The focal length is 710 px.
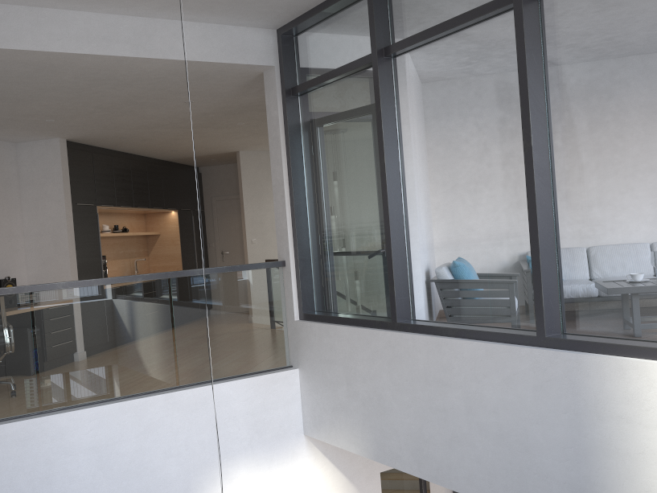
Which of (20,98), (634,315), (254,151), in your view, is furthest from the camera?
(254,151)

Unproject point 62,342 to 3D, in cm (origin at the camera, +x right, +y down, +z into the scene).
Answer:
(-188, 68, 495)

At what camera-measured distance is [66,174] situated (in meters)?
8.53

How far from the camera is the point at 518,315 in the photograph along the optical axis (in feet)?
13.5

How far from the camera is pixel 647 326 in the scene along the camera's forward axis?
11.3 feet

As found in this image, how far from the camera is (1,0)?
15.2 feet

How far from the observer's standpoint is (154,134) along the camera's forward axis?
28.9ft

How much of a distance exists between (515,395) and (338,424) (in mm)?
1855

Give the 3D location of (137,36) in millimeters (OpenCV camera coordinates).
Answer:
(-1411, -1547, 5216)

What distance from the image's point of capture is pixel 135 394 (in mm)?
5231

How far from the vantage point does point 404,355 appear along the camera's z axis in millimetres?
4728

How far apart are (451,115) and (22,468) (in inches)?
143

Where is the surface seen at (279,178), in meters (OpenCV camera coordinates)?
(-0.41, -0.57, 5.93)

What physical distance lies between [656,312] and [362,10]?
2.91m

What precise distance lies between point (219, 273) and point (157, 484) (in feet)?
5.42

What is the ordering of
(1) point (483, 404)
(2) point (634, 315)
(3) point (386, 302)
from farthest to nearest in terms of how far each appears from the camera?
(3) point (386, 302) > (1) point (483, 404) > (2) point (634, 315)

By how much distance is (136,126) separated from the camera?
320 inches

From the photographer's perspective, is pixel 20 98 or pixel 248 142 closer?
pixel 20 98

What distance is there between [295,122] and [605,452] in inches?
138

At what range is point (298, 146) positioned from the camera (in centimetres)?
589

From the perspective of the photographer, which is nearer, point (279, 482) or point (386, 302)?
point (386, 302)

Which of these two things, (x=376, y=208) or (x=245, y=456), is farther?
(x=245, y=456)

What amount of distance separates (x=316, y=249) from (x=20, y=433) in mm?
2594
